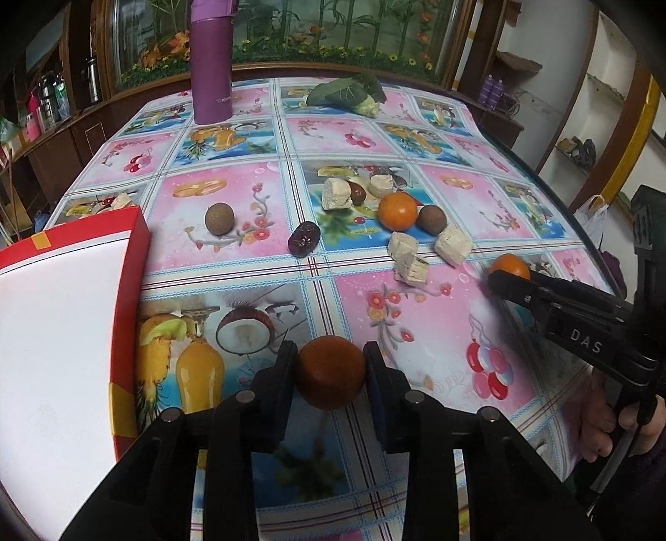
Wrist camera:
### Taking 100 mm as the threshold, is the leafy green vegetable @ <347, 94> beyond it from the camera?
yes

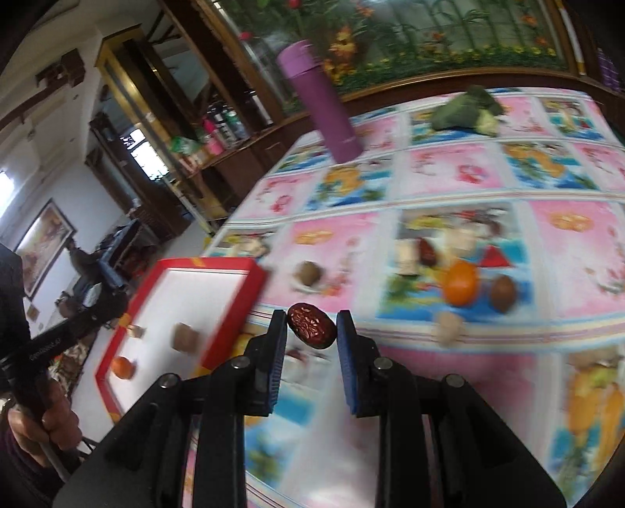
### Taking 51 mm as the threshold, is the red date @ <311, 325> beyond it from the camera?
yes

